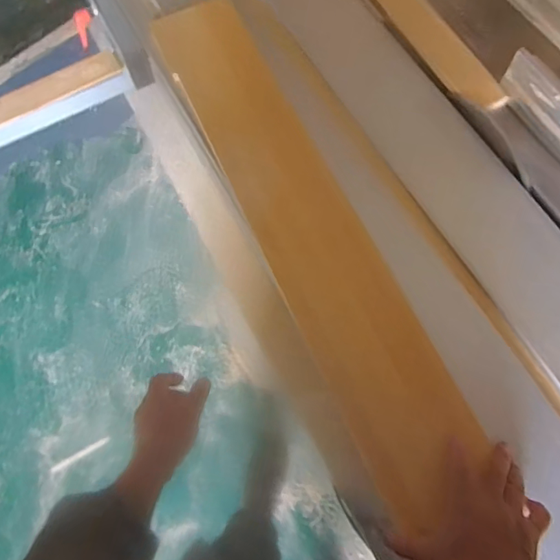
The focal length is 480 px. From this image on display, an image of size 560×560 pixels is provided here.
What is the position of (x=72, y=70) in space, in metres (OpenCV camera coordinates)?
(-0.378, -0.381, 0.883)

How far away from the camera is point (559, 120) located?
2.294 ft

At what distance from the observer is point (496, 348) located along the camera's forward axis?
629 mm

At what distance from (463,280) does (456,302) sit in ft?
0.104

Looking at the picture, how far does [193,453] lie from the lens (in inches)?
56.75

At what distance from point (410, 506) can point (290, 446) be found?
92.3 cm

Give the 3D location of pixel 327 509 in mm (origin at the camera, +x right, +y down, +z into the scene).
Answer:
(133, 645, 1352)

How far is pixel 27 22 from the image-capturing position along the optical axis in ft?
7.056

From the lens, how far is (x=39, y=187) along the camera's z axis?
1832mm

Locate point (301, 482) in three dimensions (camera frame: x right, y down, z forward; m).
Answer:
(0.062, 0.579, 1.378)

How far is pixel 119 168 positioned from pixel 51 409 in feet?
2.975

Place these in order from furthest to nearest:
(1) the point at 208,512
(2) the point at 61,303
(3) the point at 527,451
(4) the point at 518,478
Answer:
(2) the point at 61,303 > (1) the point at 208,512 > (3) the point at 527,451 > (4) the point at 518,478

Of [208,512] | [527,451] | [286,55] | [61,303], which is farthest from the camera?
[61,303]

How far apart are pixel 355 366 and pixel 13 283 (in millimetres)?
1522

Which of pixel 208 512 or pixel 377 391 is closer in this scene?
pixel 377 391

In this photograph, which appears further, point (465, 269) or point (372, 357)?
point (465, 269)

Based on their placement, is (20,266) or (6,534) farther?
(20,266)

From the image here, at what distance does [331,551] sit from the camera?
1299 millimetres

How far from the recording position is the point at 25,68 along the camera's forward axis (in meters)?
1.369

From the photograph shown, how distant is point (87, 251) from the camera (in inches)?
67.36

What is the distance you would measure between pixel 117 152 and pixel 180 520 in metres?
1.334

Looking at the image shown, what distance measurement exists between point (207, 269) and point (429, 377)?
1132 millimetres

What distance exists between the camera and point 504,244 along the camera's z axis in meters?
0.711
